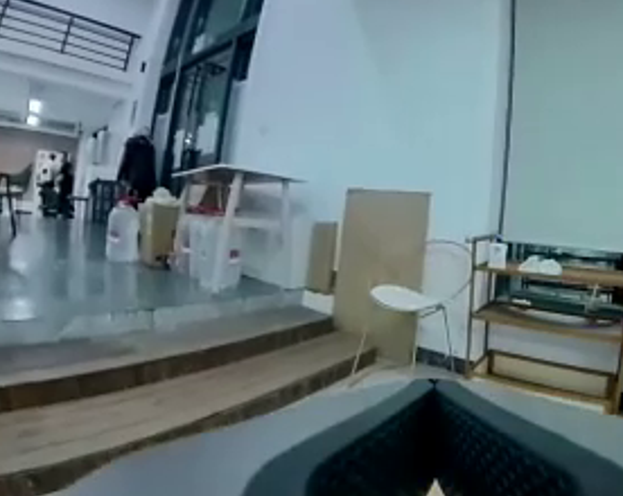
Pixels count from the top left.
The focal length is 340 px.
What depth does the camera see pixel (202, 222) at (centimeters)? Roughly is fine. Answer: ~244 cm
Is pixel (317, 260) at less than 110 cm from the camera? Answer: no
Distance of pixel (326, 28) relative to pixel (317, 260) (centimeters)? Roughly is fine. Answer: ~180 cm
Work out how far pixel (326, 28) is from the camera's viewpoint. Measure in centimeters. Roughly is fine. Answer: ~242 cm
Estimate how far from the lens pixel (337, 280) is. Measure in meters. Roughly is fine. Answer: ~2.23 m
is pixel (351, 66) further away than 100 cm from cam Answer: yes
